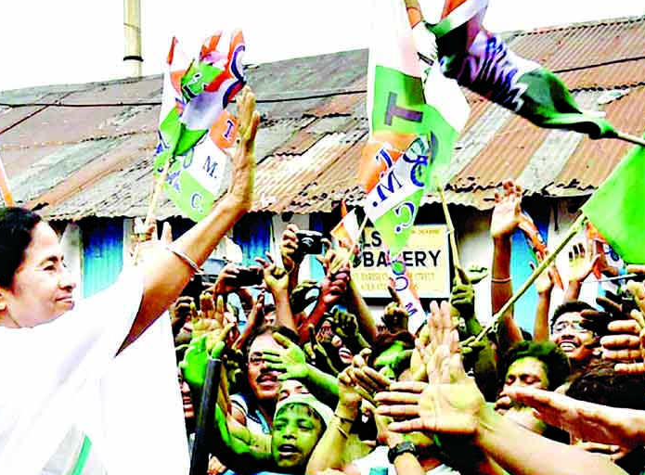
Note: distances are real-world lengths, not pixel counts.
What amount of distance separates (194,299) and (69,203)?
7.39m

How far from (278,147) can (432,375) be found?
32.9 ft

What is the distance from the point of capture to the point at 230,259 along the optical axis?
828 centimetres

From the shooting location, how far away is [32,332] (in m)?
2.24

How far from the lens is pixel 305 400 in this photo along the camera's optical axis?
11.7ft

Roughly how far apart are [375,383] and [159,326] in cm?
64

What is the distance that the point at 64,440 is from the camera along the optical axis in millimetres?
2344

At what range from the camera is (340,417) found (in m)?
3.35

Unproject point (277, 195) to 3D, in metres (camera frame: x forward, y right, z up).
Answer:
(10.50, -0.49, 0.45)

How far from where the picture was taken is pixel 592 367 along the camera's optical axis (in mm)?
3023

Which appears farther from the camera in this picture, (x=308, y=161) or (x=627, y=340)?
(x=308, y=161)

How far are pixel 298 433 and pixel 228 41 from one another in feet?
5.39

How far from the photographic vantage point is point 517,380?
11.0 ft

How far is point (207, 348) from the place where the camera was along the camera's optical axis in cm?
339

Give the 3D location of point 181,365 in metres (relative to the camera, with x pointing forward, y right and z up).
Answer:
(3.46, -0.50, -0.45)

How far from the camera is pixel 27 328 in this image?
2332 mm

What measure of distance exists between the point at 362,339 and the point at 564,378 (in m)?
1.46

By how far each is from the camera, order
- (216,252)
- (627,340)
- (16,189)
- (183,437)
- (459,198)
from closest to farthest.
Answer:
(627,340) → (183,437) → (459,198) → (216,252) → (16,189)

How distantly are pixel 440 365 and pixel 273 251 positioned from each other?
8763mm

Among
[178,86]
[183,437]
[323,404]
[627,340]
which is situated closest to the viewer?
[627,340]

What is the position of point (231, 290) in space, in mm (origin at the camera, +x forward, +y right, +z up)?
(5229, -484, -284)

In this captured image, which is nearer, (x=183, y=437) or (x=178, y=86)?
(x=183, y=437)

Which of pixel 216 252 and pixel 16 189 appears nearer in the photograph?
pixel 216 252
